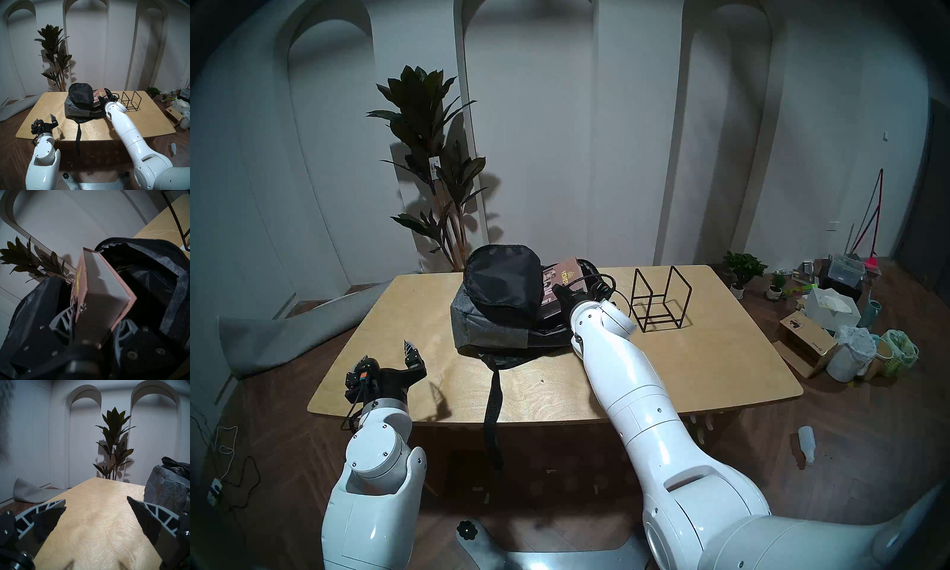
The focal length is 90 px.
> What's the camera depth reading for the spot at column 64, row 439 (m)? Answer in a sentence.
The depth is 1.96 m.
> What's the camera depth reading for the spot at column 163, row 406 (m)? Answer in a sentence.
The depth is 1.24 m.
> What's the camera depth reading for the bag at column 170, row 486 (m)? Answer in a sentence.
The depth is 0.17 m.
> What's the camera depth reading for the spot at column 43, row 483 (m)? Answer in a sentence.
The depth is 2.13 m.
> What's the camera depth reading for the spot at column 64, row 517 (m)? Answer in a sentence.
The depth is 0.28 m.
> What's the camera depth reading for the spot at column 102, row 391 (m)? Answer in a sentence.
The depth is 1.40 m.
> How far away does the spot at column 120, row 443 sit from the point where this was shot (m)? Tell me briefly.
Close to 1.48 m.
